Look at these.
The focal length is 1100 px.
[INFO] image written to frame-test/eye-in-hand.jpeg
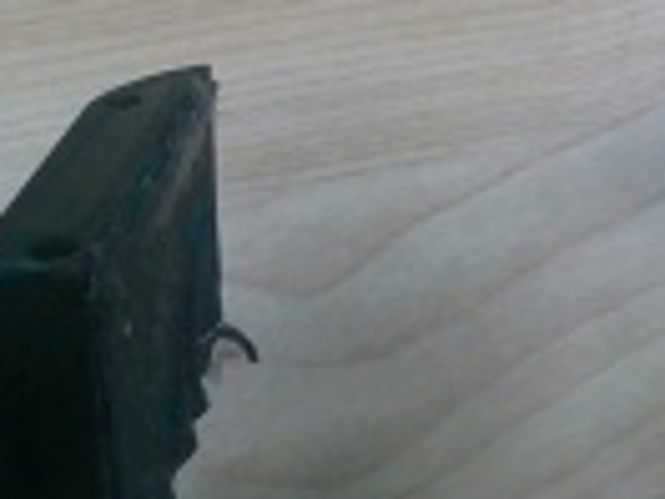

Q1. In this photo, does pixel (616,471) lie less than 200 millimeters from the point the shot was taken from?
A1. Yes

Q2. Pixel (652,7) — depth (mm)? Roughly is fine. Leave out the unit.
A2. 172

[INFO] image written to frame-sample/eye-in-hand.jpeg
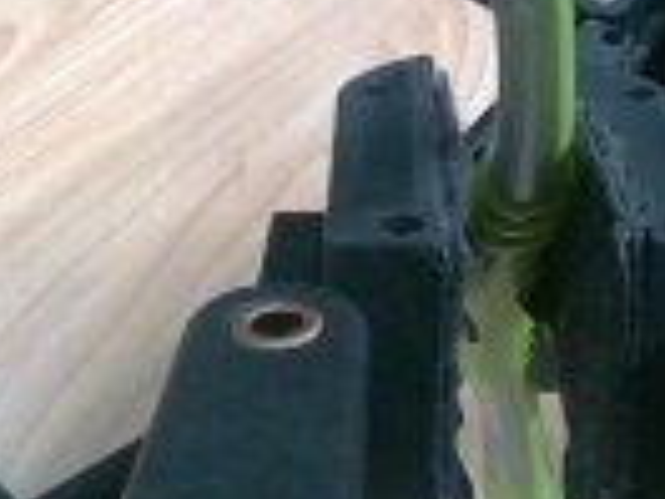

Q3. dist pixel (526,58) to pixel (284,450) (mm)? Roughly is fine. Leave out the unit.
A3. 37

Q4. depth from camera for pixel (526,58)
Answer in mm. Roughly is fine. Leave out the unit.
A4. 83

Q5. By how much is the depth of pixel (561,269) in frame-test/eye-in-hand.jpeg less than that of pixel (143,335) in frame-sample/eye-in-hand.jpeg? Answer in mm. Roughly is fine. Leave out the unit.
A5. 139

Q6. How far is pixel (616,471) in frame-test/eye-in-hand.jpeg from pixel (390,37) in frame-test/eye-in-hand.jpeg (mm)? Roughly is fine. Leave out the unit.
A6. 71

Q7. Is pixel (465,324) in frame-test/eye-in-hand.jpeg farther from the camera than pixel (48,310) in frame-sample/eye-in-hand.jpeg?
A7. No

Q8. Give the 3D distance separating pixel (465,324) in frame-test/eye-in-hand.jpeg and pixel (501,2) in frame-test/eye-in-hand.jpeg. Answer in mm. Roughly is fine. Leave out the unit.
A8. 55

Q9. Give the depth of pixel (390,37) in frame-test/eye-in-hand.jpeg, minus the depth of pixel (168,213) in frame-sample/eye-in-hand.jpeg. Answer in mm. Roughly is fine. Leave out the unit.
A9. -165

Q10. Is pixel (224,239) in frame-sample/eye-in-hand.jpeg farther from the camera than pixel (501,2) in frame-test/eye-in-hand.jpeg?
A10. Yes

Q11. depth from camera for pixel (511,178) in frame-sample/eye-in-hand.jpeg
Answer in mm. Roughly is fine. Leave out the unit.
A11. 92

